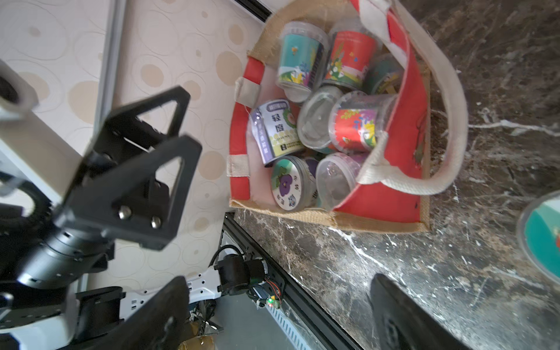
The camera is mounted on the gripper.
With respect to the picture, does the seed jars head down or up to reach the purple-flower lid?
Down.
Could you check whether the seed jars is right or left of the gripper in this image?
Right.
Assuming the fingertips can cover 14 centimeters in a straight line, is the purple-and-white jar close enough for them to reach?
No.
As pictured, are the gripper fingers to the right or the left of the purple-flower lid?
Left.
